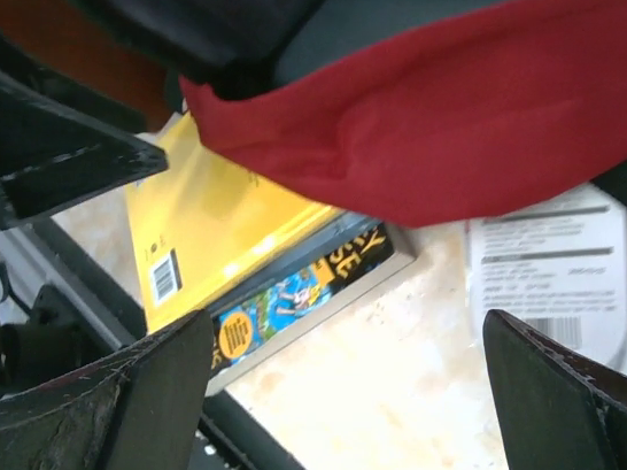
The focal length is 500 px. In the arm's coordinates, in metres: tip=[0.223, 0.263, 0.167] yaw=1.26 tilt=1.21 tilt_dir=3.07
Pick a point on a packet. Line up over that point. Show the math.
Packet: pixel (552, 270)
Where the gripper would land: (496, 350)
Offset right in the image ≈ 0.038 m
Offset up in the image ≈ 0.035 m
Image right, in the arm's axes = (cos(yaw), sin(yaw)) = (cos(1.26), sin(1.26)) = (0.306, 0.952)
Image up, in the arm's axes = (-sin(yaw), cos(yaw)) = (-0.952, 0.306)
Move = offset right × image right + offset up × image up = 0.038 × (0.306, 0.952) + 0.035 × (-0.952, 0.306) = (-0.022, 0.047) m
New position = tip + move = (0.223, 0.263) + (-0.022, 0.047) = (0.201, 0.310) m
Distance to move = √((-0.022)² + 0.047²) = 0.052 m
Lined up to begin with (within 0.02 m)? 0.052 ≥ 0.02, so no
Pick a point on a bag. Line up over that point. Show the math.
Bag: pixel (518, 121)
Where the gripper would land: (496, 350)
Offset right in the image ≈ 0.038 m
Offset up in the image ≈ 0.094 m
Image right, in the arm's axes = (cos(yaw), sin(yaw)) = (cos(1.26), sin(1.26)) = (0.306, 0.952)
Image up, in the arm's axes = (-sin(yaw), cos(yaw)) = (-0.952, 0.306)
Move = offset right × image right + offset up × image up = 0.038 × (0.306, 0.952) + 0.094 × (-0.952, 0.306) = (-0.078, 0.065) m
New position = tip + move = (0.223, 0.263) + (-0.078, 0.065) = (0.145, 0.328) m
Distance to move = √((-0.078)² + 0.065²) = 0.102 m
Lined up to begin with (within 0.02 m)? 0.102 ≥ 0.02, so no
